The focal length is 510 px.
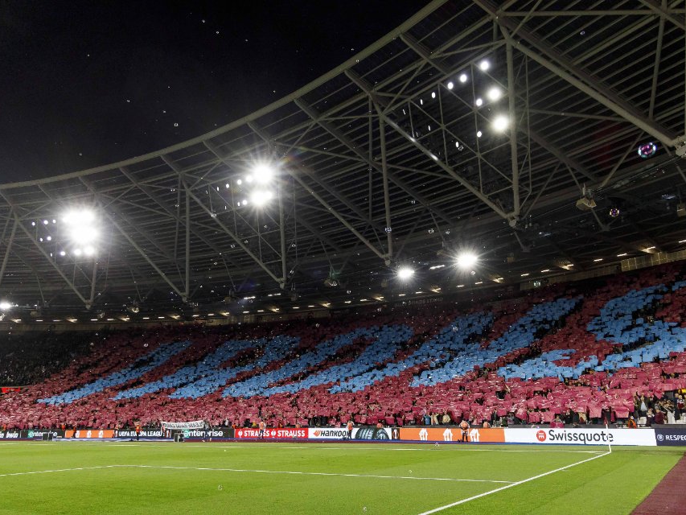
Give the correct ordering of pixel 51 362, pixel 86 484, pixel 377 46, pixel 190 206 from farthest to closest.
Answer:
1. pixel 51 362
2. pixel 190 206
3. pixel 377 46
4. pixel 86 484

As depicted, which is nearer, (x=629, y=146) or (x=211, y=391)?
(x=629, y=146)

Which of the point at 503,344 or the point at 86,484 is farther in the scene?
the point at 503,344

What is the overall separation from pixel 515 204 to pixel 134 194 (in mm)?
22443

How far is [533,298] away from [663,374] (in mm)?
15393

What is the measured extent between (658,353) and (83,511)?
25988mm

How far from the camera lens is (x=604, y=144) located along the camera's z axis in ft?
68.1

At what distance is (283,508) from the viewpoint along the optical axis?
25.8ft

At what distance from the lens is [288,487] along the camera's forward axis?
1031 centimetres

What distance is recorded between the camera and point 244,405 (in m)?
37.1

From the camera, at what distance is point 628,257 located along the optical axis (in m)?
35.0

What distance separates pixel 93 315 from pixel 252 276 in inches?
1028

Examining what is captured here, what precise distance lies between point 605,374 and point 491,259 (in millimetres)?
10715

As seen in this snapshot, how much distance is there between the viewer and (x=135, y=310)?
4438 cm

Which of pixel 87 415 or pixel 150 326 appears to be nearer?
pixel 87 415

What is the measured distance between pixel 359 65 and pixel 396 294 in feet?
92.1

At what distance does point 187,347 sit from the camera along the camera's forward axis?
54.0 metres

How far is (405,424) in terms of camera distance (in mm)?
28401

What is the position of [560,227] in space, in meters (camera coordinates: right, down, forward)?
(11.02, -1.53, 25.38)

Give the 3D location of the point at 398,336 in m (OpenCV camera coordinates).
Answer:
(4.63, 6.58, 42.15)

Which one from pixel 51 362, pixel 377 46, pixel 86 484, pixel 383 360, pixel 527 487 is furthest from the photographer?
pixel 51 362

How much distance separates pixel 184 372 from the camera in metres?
48.3

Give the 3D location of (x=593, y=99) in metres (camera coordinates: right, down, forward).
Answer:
(9.54, -6.01, 18.96)
